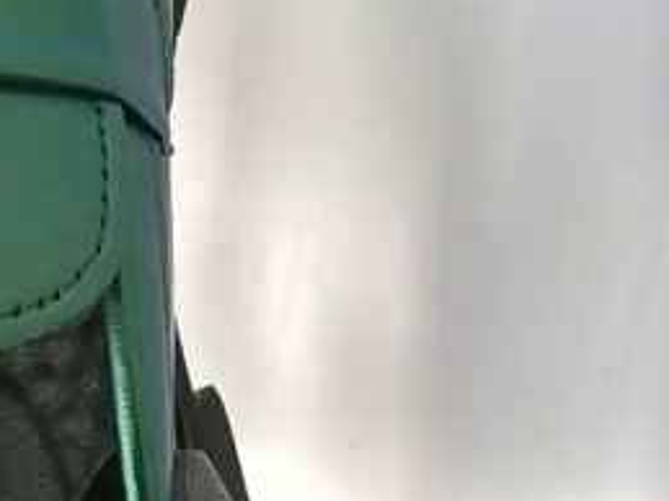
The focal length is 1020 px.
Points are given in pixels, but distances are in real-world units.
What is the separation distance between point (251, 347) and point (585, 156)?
0.12m

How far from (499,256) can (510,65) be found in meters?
0.06

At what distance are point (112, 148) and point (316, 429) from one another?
24.4cm

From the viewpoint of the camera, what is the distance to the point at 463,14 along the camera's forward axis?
1.026ft

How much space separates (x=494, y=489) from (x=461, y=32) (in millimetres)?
136

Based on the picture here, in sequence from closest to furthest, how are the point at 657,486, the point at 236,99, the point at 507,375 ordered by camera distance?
1. the point at 657,486
2. the point at 507,375
3. the point at 236,99

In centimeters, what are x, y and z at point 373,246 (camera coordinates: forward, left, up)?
(32.6, -1.1, 0.1)

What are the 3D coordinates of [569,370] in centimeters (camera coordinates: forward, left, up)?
(29.6, -6.5, -3.4)

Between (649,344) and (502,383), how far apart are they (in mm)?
42

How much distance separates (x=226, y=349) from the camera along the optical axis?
35.3 cm

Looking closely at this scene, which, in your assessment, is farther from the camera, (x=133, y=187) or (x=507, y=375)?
(x=507, y=375)

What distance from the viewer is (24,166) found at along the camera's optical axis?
98 mm

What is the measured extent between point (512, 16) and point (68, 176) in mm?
228

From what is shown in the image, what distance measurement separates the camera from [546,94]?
0.986ft

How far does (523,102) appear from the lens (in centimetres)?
30.4

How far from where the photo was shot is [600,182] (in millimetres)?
293

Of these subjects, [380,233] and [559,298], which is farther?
[380,233]

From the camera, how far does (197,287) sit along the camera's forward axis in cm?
36.0

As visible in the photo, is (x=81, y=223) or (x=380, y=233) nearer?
(x=81, y=223)

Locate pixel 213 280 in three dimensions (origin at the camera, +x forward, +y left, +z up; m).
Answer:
(0.357, 0.043, -0.011)

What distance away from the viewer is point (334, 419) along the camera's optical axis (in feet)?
1.09

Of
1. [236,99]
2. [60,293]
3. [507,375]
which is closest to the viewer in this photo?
[60,293]

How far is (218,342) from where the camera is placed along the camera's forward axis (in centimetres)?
35.5
